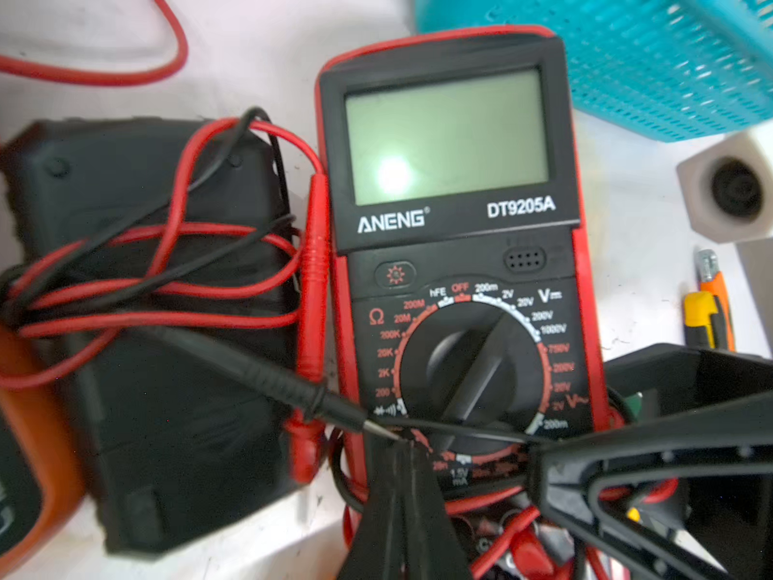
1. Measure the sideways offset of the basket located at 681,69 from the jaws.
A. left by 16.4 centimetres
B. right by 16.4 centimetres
B
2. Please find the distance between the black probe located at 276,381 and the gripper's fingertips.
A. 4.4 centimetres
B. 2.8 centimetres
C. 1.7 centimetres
A
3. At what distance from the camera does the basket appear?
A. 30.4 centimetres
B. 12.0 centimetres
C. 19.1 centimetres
C
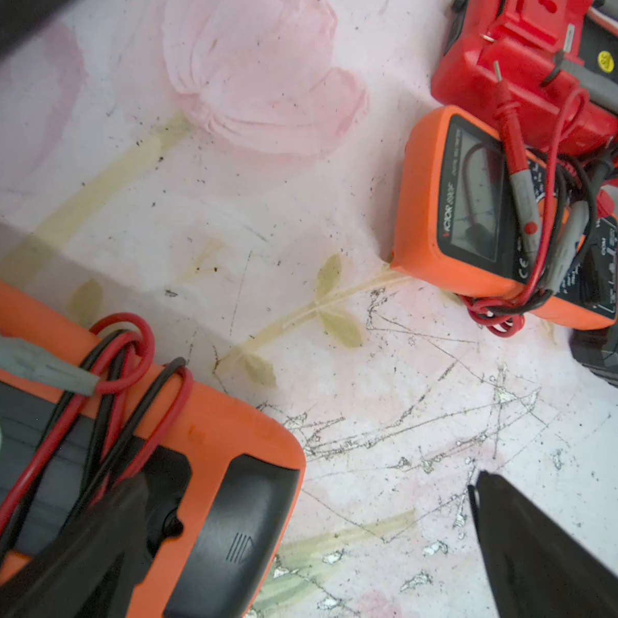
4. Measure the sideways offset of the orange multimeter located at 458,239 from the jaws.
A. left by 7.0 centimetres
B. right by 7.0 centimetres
B
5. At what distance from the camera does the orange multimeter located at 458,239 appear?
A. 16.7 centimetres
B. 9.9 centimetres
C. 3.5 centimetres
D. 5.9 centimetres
A
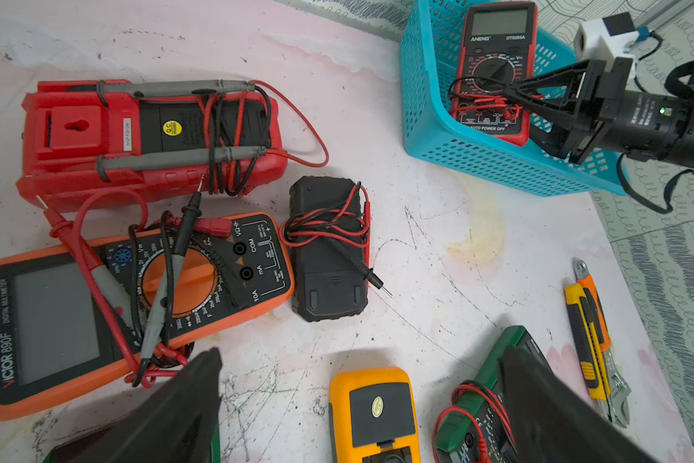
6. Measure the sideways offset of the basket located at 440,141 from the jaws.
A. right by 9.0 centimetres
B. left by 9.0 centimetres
A
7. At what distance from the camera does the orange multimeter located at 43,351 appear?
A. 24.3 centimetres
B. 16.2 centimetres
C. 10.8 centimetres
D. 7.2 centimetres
B
